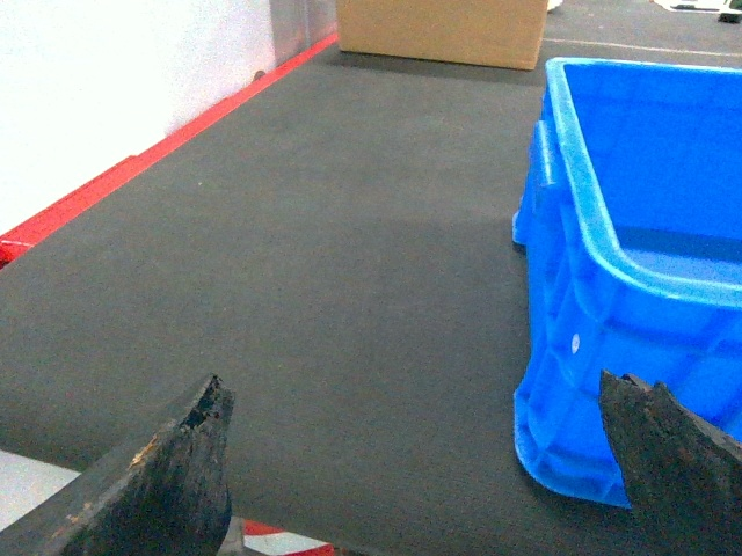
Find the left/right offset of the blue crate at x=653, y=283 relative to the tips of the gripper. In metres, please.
0.095m right.
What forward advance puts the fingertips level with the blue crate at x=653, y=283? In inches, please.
Around 3.1in.
